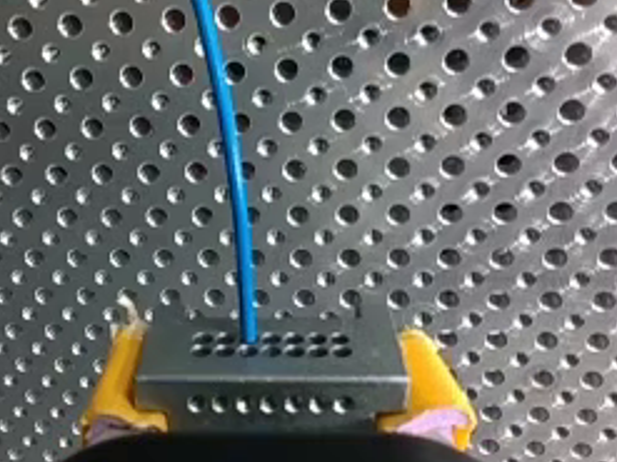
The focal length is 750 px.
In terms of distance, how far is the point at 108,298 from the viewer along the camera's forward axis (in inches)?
13.28

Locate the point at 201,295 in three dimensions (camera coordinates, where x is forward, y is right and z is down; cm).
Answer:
(33.2, -4.8, 2.9)

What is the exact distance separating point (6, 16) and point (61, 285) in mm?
121

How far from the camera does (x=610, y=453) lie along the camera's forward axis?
348 millimetres

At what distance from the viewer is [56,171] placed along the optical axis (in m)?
0.313

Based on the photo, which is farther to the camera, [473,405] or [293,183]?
[473,405]

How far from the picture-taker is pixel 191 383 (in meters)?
0.111

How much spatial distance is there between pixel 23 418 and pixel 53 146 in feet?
0.517

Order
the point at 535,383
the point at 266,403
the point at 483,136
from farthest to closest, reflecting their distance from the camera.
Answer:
the point at 535,383 > the point at 483,136 > the point at 266,403

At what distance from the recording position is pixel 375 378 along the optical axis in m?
0.112

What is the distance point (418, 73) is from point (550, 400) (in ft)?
0.527

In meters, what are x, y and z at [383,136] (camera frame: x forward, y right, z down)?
(0.288, 0.028, -0.036)

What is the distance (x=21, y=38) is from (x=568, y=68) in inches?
7.93

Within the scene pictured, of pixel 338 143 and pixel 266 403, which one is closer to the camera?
pixel 266 403

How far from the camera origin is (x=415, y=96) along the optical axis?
0.917 ft

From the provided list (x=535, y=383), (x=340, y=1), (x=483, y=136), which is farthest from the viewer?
(x=535, y=383)

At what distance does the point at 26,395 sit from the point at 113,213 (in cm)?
12.0

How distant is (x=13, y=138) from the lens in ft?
0.996

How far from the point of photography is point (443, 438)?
117mm

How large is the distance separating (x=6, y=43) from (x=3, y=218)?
7.8cm

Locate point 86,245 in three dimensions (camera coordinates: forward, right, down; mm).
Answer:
(325, -98, 7)

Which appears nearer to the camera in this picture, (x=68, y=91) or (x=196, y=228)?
(x=68, y=91)

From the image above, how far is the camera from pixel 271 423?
0.113m
